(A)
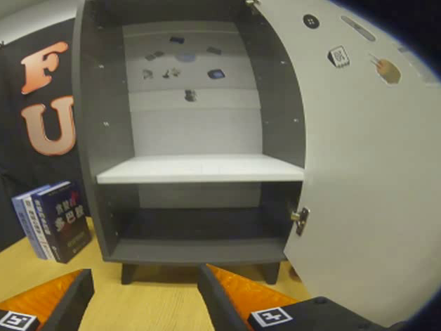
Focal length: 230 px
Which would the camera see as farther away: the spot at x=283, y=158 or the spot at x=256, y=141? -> Of the spot at x=283, y=158 and the spot at x=256, y=141, the one sitting further away is the spot at x=256, y=141.
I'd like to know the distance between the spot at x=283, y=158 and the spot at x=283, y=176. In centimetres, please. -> The spot at x=283, y=176 lies at a distance from the spot at x=283, y=158 of about 14.8cm.
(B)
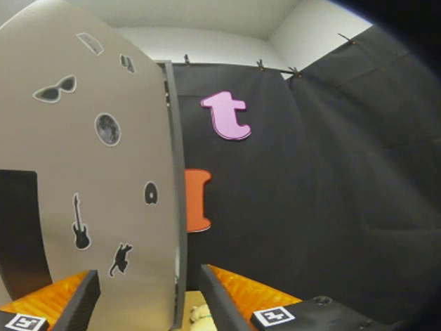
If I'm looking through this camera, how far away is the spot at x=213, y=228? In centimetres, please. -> The spot at x=213, y=228 appears at a camera distance of 86.8cm.
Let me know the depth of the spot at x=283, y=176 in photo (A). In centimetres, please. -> The camera sees the spot at x=283, y=176 in photo (A) at a depth of 44.7cm.
